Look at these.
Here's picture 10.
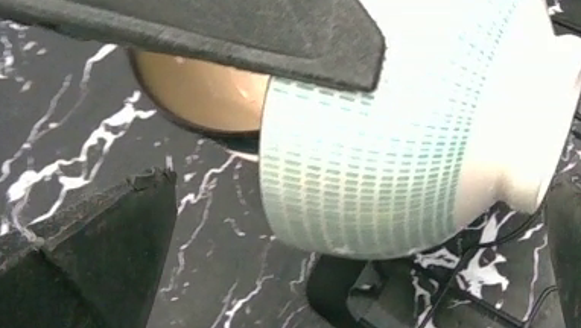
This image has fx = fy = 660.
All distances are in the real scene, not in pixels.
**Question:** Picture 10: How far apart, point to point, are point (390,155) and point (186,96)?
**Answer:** 5.5 inches

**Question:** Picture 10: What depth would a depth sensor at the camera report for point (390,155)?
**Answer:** 5.5 inches

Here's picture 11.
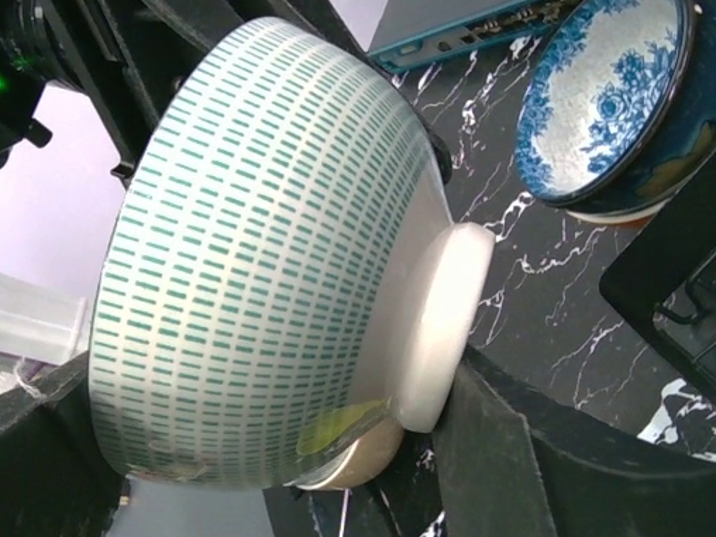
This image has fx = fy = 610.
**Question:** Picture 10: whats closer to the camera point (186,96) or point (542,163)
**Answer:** Point (542,163)

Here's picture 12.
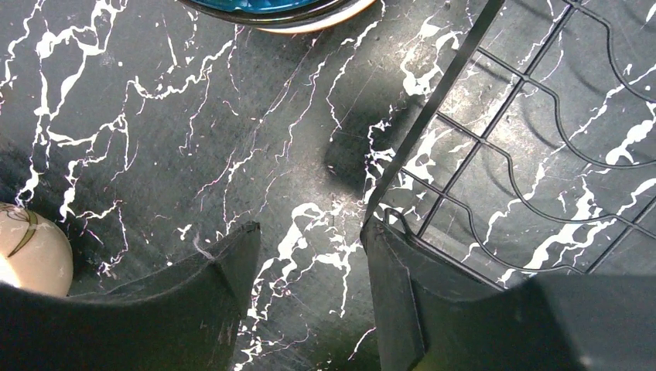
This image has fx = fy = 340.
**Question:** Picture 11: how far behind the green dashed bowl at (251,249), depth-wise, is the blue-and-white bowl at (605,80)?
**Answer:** 10.5 inches

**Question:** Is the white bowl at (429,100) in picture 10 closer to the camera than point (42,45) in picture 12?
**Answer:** Yes

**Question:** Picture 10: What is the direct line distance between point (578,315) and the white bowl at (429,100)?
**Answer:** 2.0 inches

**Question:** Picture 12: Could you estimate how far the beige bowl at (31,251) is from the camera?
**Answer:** 8.9 inches

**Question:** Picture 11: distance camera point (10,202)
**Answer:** 28.9 inches

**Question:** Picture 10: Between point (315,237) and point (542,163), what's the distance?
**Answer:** 2.3 inches

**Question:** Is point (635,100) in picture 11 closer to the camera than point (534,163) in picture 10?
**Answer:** No

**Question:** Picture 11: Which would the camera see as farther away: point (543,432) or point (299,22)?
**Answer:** Point (299,22)

